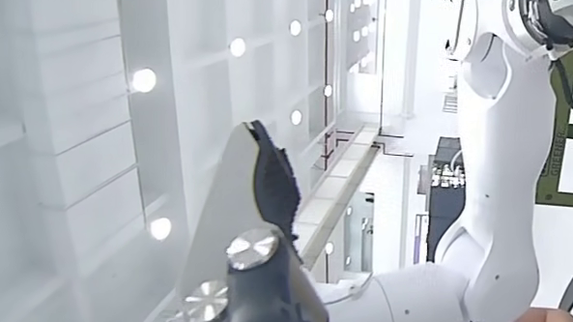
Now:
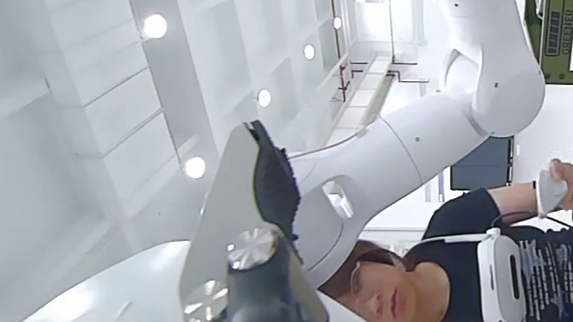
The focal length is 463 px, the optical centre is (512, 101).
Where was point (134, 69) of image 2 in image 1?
[115, 121]
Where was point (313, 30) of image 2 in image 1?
[303, 96]
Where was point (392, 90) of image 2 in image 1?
[376, 162]
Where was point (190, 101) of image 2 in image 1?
[167, 159]
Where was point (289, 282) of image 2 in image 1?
on the gripper
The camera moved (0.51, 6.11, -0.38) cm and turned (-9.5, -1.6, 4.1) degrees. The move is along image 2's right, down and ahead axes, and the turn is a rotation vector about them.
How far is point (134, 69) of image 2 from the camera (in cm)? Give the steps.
Match in image 1: (115, 121)
Lens distortion: too large to triangulate
Depth: about 409.4 cm
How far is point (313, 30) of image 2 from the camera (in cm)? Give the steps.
Match in image 1: (303, 96)
Lens distortion: small
With the camera's turn undone = (303, 96) rotated by (9.5, 1.6, -4.1) degrees = (313, 34)
Disparity in y = 34 - 30 = 4 px, too small to triangulate
Depth: about 670.3 cm
